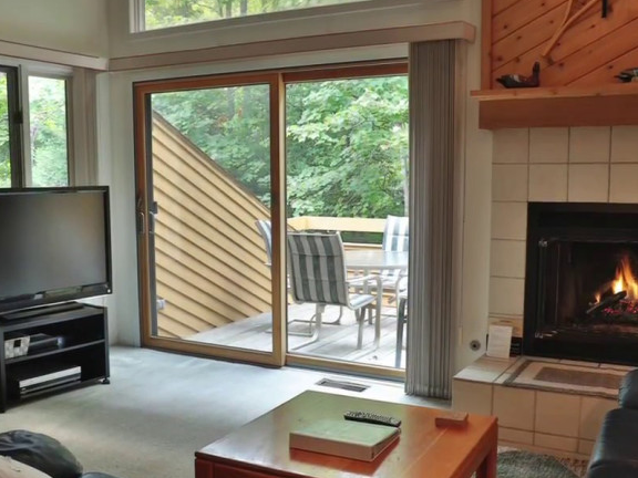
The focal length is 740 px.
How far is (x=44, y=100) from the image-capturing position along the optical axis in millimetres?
4746

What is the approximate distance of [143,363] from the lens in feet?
15.7

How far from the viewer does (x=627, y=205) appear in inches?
143

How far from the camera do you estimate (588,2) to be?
3641mm

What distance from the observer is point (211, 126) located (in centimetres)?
488

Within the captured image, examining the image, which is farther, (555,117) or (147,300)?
(147,300)

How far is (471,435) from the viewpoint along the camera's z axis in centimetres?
238

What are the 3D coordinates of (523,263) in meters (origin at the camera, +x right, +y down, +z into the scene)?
(1.05, 0.13, 3.86)

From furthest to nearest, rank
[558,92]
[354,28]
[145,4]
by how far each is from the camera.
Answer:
[145,4]
[354,28]
[558,92]

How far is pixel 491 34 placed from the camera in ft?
12.7

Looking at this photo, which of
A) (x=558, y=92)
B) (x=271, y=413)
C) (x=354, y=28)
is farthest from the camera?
(x=354, y=28)

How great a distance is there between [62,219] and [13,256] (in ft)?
1.25

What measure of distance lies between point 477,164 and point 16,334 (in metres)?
2.65

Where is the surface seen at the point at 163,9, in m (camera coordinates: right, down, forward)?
(-1.06, -1.56, 4.98)

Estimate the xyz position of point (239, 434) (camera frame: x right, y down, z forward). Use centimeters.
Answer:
(-26, 63, 238)

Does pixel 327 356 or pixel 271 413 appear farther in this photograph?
pixel 327 356

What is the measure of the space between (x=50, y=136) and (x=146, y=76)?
75cm

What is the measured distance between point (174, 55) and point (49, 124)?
3.16 feet

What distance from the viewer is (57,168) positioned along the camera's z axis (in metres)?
4.84

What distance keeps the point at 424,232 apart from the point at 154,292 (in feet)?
6.99

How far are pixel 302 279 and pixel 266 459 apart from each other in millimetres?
2464

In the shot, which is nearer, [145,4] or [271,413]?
[271,413]

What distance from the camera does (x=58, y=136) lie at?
15.9 ft
